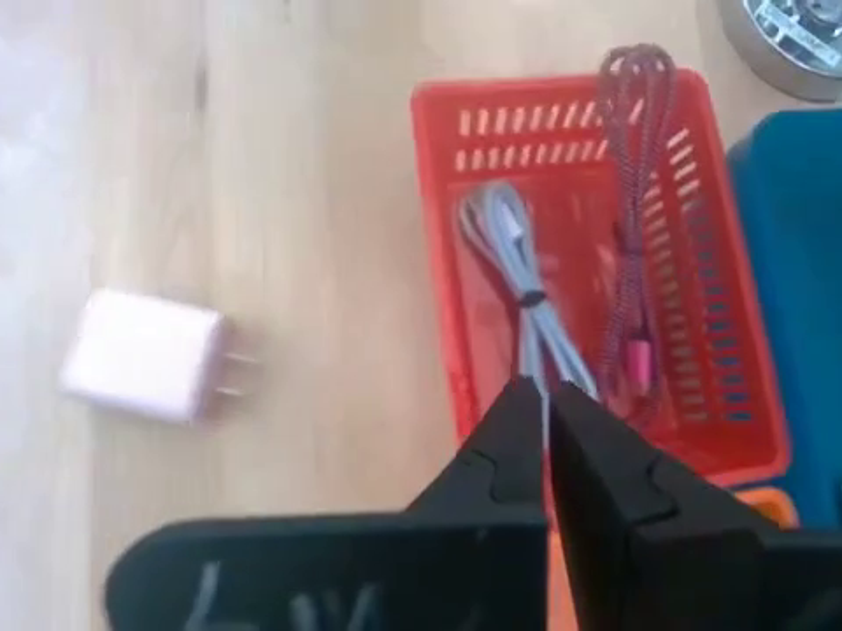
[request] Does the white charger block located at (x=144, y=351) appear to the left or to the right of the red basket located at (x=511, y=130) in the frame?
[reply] Left
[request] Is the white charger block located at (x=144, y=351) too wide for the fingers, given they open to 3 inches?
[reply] No
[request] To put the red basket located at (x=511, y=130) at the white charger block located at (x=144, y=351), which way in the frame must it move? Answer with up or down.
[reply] Down
